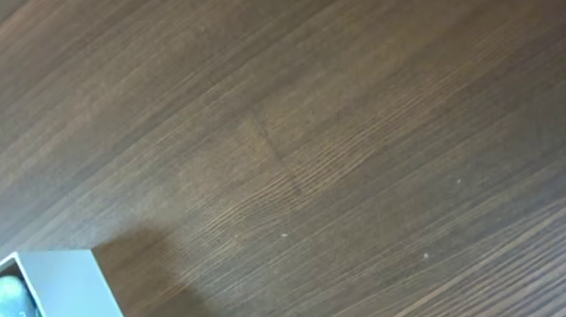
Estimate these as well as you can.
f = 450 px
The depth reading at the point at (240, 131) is 0.430 m.
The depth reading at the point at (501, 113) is 0.392 m.
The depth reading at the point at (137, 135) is 0.449 m.
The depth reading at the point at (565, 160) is 0.377 m.
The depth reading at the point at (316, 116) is 0.419 m.
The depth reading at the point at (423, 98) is 0.405 m.
